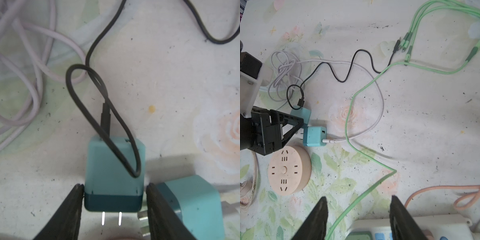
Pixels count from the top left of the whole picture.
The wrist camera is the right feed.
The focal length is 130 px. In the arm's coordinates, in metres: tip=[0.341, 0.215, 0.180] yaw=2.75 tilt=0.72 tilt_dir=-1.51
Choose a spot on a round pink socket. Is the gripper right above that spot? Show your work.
Round pink socket: pixel (289, 170)
Spot straight below the gripper: (390, 171)
Error right in the image ≈ -0.213 m
Error up in the image ≈ -0.003 m
Image right, in the arm's axes = (cos(yaw), sin(yaw)) = (cos(2.75), sin(2.75)) = (-0.924, 0.382)
Image up, in the arm's axes = (-sin(yaw), cos(yaw)) = (-0.382, -0.924)
Move = error right × image right + error up × image up = -0.213 × (-0.924, 0.382) + (-0.003) × (-0.382, -0.924) = (0.198, -0.079) m
Goal = tip + move = (0.341, 0.215) + (0.198, -0.079) = (0.539, 0.136) m
Distance to move = √(0.198² + (-0.079)²) = 0.213 m
Lined up (within 0.02 m)? 0.213 ≥ 0.02, so no
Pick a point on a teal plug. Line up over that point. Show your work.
Teal plug: pixel (302, 112)
Spot straight below the gripper: (390, 171)
Error right in the image ≈ -0.189 m
Error up in the image ≈ 0.118 m
Image right, in the arm's axes = (cos(yaw), sin(yaw)) = (cos(2.75), sin(2.75)) = (-0.924, 0.382)
Image up, in the arm's axes = (-sin(yaw), cos(yaw)) = (-0.382, -0.924)
Move = error right × image right + error up × image up = -0.189 × (-0.924, 0.382) + 0.118 × (-0.382, -0.924) = (0.130, -0.181) m
Goal = tip + move = (0.341, 0.215) + (0.130, -0.181) = (0.471, 0.034) m
Distance to move = √(0.130² + (-0.181)²) = 0.223 m
Already lined up (within 0.02 m)? 0.223 ≥ 0.02, so no
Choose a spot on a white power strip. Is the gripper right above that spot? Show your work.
White power strip: pixel (440, 226)
Spot straight below the gripper: (390, 171)
Error right in the image ≈ 0.072 m
Error up in the image ≈ -0.065 m
Image right, in the arm's axes = (cos(yaw), sin(yaw)) = (cos(2.75), sin(2.75)) = (-0.924, 0.382)
Image up, in the arm's axes = (-sin(yaw), cos(yaw)) = (-0.382, -0.924)
Move = error right × image right + error up × image up = 0.072 × (-0.924, 0.382) + (-0.065) × (-0.382, -0.924) = (-0.042, 0.088) m
Goal = tip + move = (0.341, 0.215) + (-0.042, 0.088) = (0.299, 0.303) m
Distance to move = √((-0.042)² + 0.088²) = 0.098 m
Lined up (within 0.02 m)? 0.098 ≥ 0.02, so no
